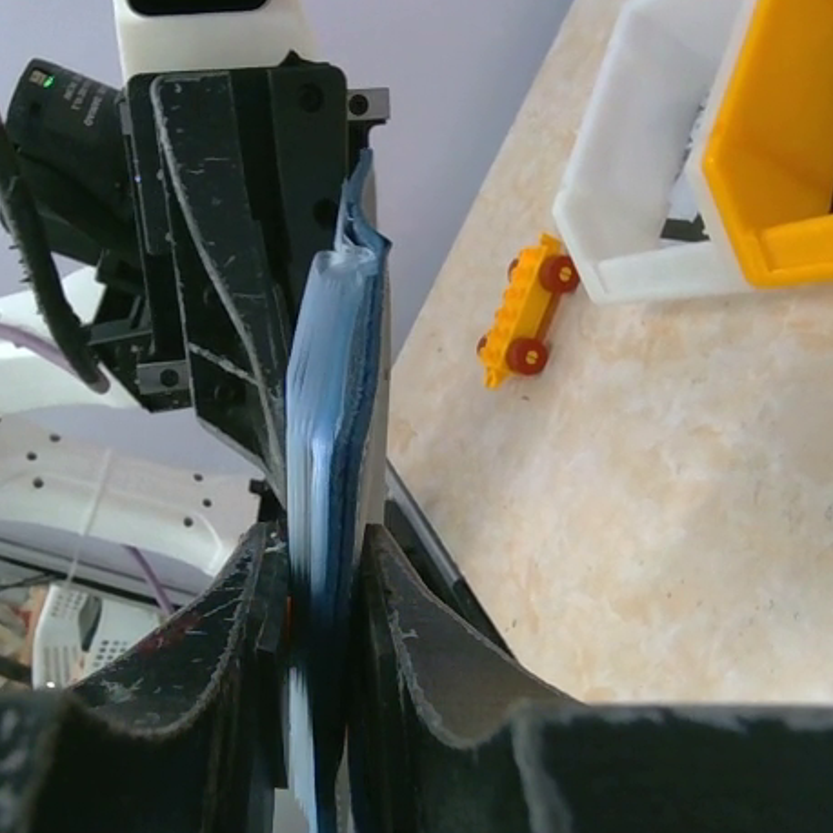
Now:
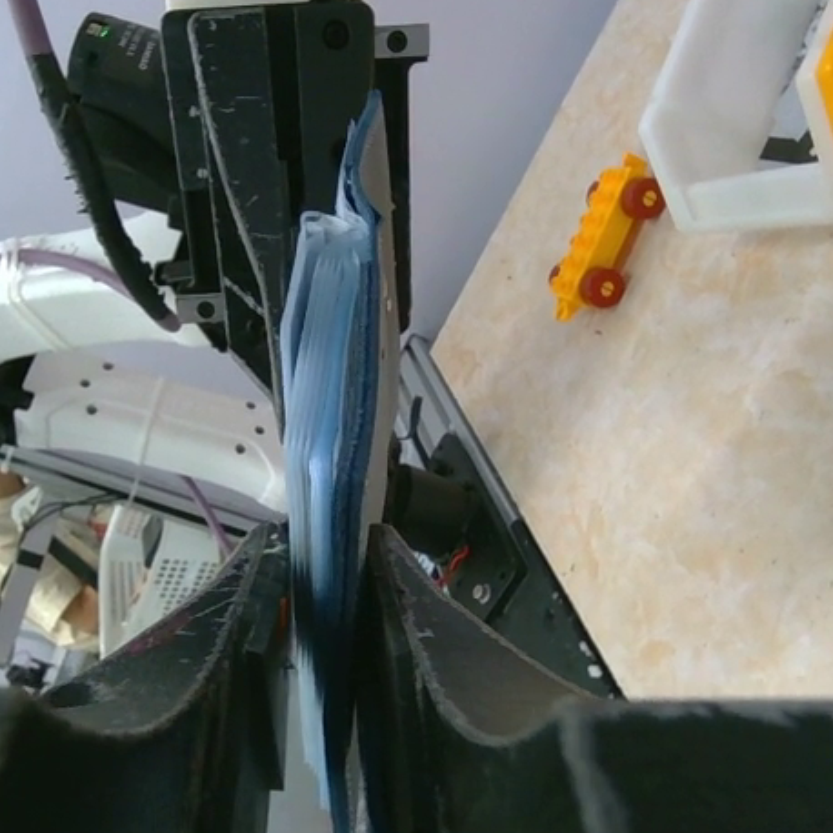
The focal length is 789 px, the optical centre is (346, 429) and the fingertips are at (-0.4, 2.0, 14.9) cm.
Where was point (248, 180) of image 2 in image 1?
[223, 241]
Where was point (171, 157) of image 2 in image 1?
[129, 218]
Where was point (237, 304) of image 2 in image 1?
[207, 370]
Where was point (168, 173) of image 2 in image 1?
[112, 232]
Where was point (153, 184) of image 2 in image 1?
[87, 238]
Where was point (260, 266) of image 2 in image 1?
[245, 325]
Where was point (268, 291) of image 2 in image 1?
[257, 350]
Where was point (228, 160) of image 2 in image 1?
[200, 222]
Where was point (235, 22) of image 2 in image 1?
[201, 85]
